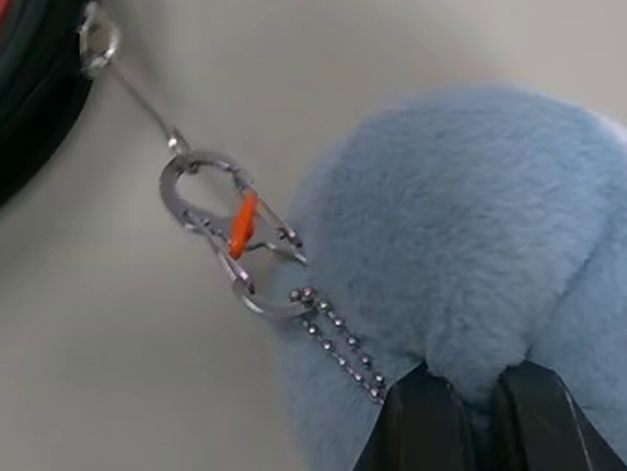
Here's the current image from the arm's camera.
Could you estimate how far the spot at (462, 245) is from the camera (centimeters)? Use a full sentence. The spot at (462, 245) sits 9.0 centimetres from the camera.
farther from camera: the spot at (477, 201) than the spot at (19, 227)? no
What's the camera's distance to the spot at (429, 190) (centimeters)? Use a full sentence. The estimated depth of the spot at (429, 190) from the camera is 9.5 centimetres.
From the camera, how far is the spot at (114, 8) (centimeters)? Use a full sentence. The depth of the spot at (114, 8) is 16.6 centimetres.
